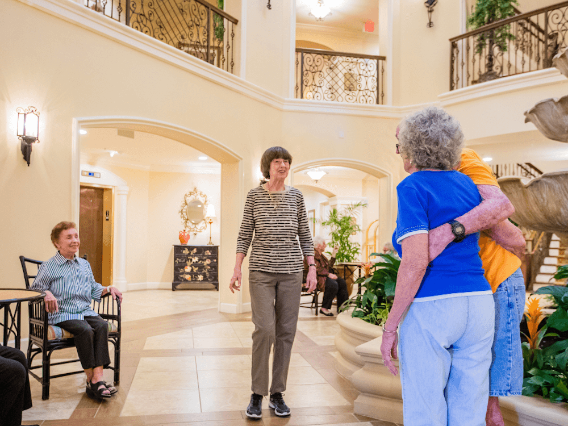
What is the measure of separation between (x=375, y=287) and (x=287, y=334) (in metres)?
1.43

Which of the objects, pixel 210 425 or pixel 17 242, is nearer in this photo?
pixel 210 425

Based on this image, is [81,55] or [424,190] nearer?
[424,190]

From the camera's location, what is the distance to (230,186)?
7.06 metres

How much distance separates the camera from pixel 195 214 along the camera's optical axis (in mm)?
10665

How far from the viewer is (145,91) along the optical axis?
5491mm

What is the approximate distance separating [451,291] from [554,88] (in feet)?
21.4

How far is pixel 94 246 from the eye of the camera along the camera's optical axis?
9.56 m

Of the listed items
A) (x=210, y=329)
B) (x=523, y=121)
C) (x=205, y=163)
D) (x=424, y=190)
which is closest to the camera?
(x=424, y=190)

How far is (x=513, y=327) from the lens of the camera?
1.62 metres

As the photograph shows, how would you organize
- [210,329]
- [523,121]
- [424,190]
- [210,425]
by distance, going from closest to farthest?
[424,190]
[210,425]
[210,329]
[523,121]

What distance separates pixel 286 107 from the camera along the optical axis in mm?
7741

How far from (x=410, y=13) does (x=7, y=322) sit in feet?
25.9

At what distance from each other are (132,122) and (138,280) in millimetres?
5545

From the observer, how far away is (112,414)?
2.75 meters

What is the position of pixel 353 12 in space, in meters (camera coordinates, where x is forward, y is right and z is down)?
(10.54, 1.51, -4.41)

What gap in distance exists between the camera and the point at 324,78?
795 cm

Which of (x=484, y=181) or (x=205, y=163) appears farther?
(x=205, y=163)

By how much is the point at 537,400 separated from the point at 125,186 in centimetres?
896

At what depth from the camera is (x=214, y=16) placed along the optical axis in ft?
23.5

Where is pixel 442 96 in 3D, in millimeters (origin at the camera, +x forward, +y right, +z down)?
(7828, 2581, -1891)

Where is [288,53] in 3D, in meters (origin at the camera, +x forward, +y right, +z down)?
(7.86, 0.08, -2.63)

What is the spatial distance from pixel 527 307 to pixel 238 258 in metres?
1.55
